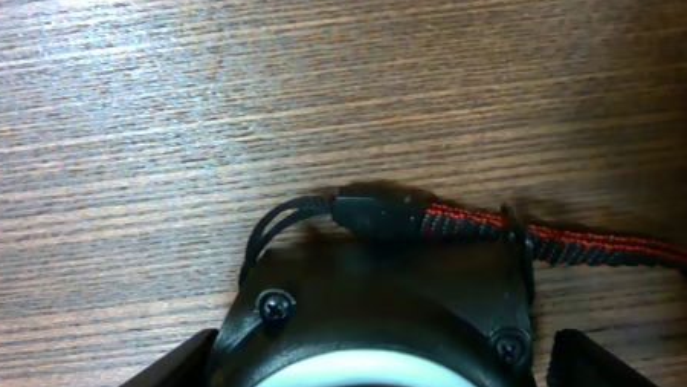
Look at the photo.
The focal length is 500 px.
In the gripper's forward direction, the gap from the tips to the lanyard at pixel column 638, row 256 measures 0.9 cm.
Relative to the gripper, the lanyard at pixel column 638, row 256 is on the right.
